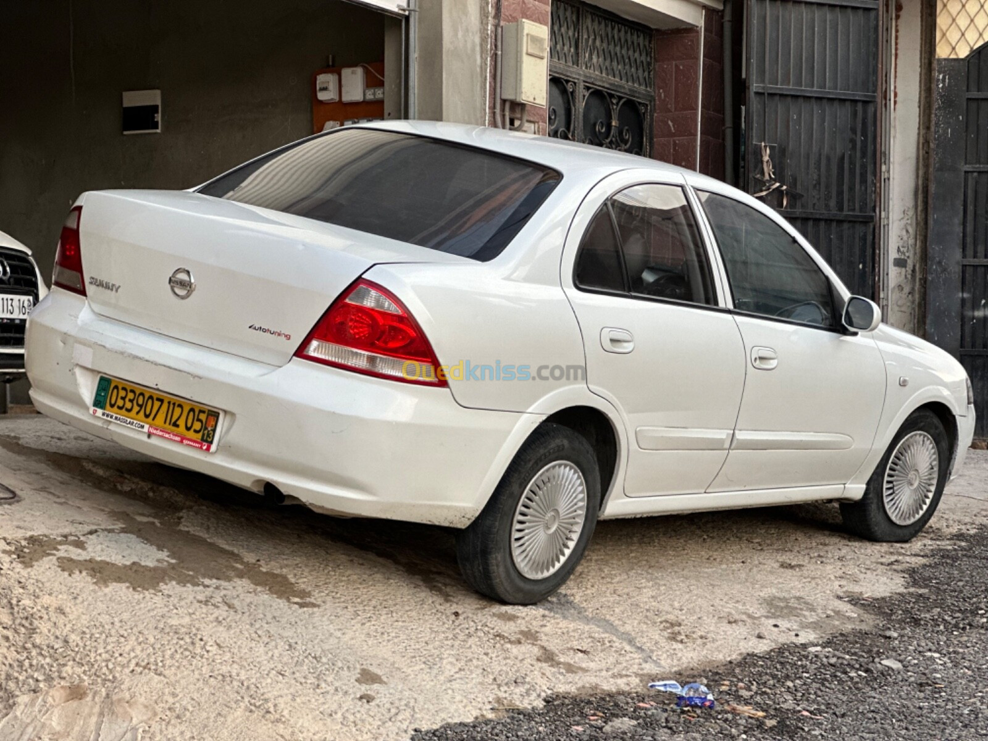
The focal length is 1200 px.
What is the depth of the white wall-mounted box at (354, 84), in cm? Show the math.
Edges: (352, 67), (353, 102)
True size ~ 25.9 cm
Size in pixels = sqrt((353 - 352)**2 + (102 - 67)**2) = 35 px
Distance = focal length * true size / size in pixels = 1200 * 25.9 / 35 = 888.0 cm
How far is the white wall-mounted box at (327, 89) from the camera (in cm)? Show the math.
Edges: (327, 72), (327, 103)
True size ~ 22.4 cm
Size in pixels = 103 - 72 = 31 px
Distance = focal length * true size / size in pixels = 1200 * 22.4 / 31 = 867.1 cm
